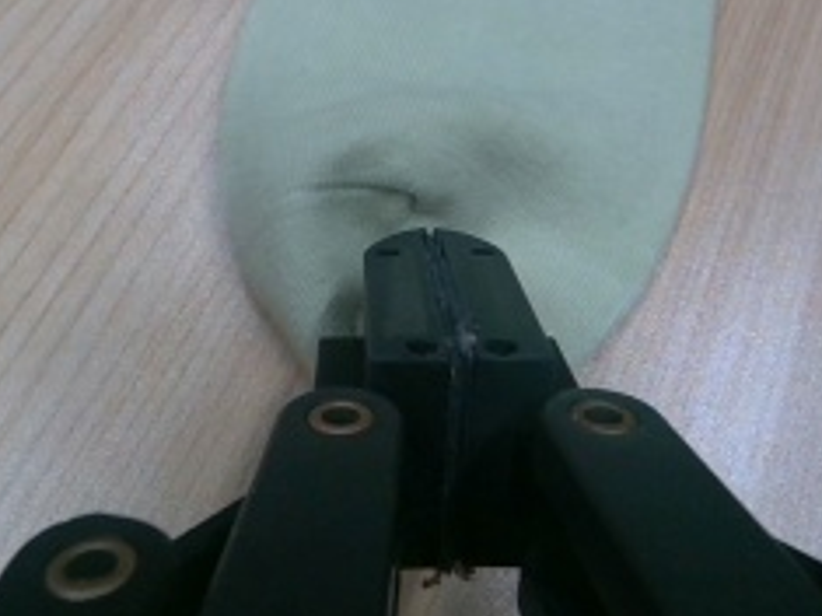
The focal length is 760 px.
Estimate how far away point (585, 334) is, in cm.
9.7
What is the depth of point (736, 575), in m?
0.051
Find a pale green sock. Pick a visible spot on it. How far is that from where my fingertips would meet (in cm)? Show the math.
Where the fingertips would meet: pixel (425, 317), depth ≈ 11.2 cm
Pale green sock: pixel (466, 92), depth ≈ 11.2 cm
Forward = object depth - fingertip depth = 11.2 - 11.2 = 0.0 cm
Right of the fingertips ≈ 0.6 cm
Down from the fingertips ≈ -3.3 cm
Distance = √(forward² + right² + down²) = √(0.0² + 0.6² + (-3.3)²) = 3.4 cm
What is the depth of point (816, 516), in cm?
9.9
